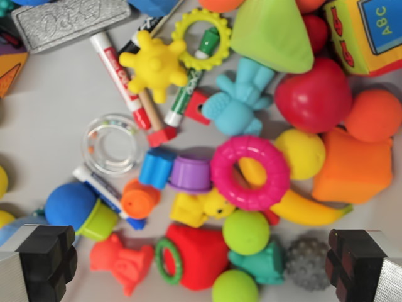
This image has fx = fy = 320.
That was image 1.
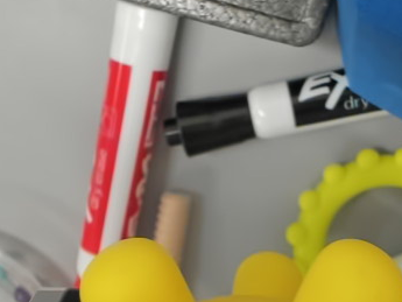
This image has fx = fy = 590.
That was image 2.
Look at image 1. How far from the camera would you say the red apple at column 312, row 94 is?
12.9 in
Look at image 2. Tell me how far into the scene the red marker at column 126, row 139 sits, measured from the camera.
7.3 in
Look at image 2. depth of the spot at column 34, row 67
7.8 in
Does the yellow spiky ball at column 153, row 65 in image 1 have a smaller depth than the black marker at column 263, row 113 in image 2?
no
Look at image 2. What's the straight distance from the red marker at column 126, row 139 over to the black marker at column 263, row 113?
1.7 in
